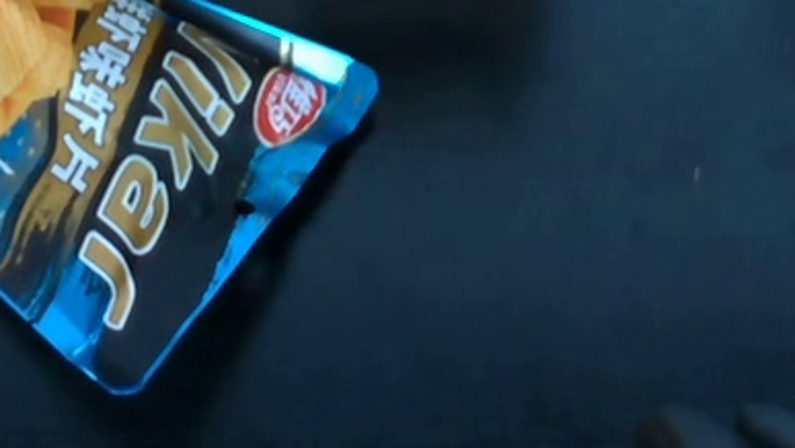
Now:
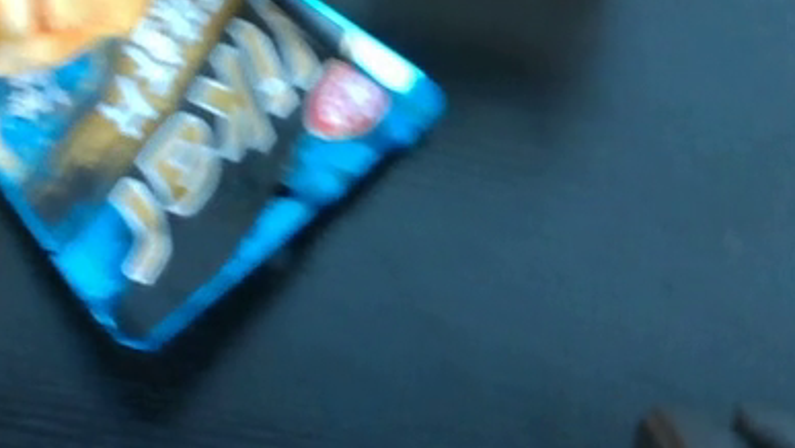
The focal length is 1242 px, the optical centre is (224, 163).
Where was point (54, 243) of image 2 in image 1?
[28, 311]
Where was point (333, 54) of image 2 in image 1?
[272, 64]
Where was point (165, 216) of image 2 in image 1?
[125, 259]
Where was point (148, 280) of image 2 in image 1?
[119, 325]
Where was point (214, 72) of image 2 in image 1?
[153, 109]
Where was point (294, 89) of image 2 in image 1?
[229, 105]
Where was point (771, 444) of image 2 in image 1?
on the gripper
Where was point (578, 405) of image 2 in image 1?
[573, 371]
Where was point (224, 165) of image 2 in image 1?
[171, 195]
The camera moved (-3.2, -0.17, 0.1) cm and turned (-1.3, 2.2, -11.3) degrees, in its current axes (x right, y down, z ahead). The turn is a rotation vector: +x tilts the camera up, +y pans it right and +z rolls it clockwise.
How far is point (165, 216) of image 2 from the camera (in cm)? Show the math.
In image 1: (125, 259)
Lens distortion: small
Corrected for the turn = (125, 259) rotated by (1.3, -2.2, 11.3) degrees = (63, 205)
Parallax in x = 63 - 165 = -102 px
Pixels from centre = 63 - 224 = -161 px
Depth = (focal length * move right - pixels from centre * move ahead) / parallax = (1242 * (-3.2) - (-161) * 0.1) / (-102) = (-3974.4 - (-16.1)) / (-102) = -3958.3 / (-102) = 38.8 cm
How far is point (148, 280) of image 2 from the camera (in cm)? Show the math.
In image 1: (119, 325)
Lens distortion: small
Corrected for the turn = (119, 325) rotated by (1.3, -2.2, 11.3) degrees = (44, 269)
Parallax in x = 44 - 148 = -104 px
Pixels from centre = 44 - 224 = -180 px
Depth = (focal length * move right - pixels from centre * move ahead) / parallax = (1242 * (-3.2) - (-180) * 0.1) / (-104) = (-3974.4 - (-18)) / (-104) = -3956.4 / (-104) = 38.0 cm
